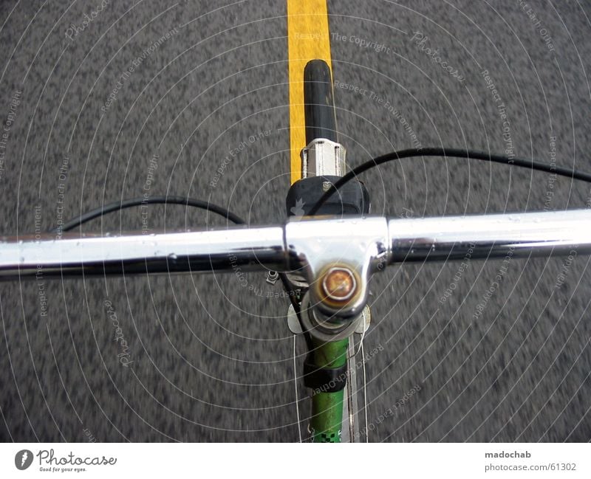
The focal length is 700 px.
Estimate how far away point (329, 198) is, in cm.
45.2
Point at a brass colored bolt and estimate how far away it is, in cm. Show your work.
Position in the image: (339, 283)
Edges: (337, 266), (340, 301)
Size in pixels = sqrt((340 - 337)**2 + (301 - 266)**2) = 35 px
True size ~ 1.8 cm
Distance from the camera = focal length * true size / size in pixels = 700 * 1.8 / 35 = 36.0 cm
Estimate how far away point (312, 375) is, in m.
0.51
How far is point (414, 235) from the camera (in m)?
0.38
